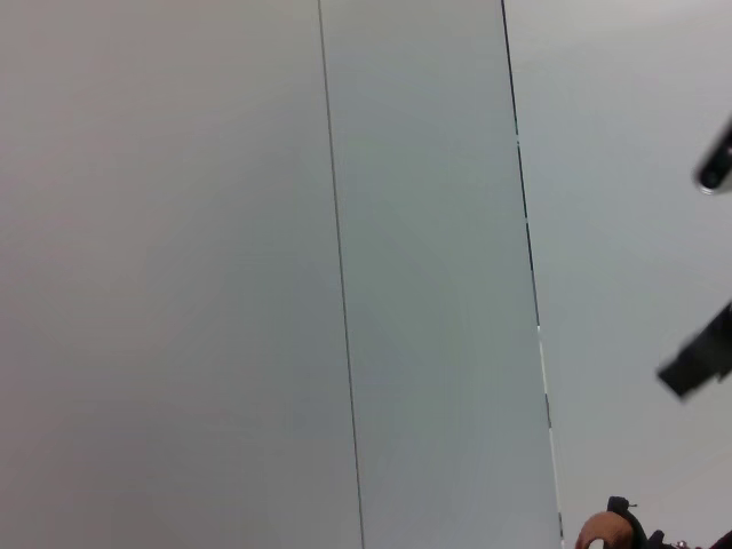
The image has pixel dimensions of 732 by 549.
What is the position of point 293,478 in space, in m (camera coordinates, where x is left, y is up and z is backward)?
(0.051, -0.159, -0.551)

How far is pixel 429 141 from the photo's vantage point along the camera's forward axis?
2.488 ft

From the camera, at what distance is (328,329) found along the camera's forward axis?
1.971ft

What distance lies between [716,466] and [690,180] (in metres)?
0.341

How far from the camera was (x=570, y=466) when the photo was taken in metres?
0.917

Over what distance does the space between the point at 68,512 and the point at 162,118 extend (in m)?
0.259

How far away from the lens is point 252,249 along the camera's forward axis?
537 millimetres

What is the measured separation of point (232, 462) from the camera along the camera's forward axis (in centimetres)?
50.5

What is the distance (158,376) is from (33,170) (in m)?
0.150

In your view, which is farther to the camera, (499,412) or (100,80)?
(499,412)

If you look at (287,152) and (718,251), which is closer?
(287,152)

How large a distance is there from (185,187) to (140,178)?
0.037 meters

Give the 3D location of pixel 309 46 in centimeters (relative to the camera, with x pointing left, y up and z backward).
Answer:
(4.3, 20.3, -61.4)

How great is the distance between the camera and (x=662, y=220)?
0.859 meters

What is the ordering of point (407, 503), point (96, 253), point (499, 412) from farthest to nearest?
point (499, 412), point (407, 503), point (96, 253)

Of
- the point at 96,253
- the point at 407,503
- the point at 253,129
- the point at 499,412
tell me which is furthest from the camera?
the point at 499,412

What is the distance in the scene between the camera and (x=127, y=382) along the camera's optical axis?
44.2 centimetres

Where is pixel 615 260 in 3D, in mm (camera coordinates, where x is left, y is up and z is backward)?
(-326, 22, -888)

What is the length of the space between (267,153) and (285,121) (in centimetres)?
3.9

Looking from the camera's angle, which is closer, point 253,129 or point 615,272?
point 253,129

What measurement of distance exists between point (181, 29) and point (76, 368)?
0.249m

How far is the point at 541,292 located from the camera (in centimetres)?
93.6

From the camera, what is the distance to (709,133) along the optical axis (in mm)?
825
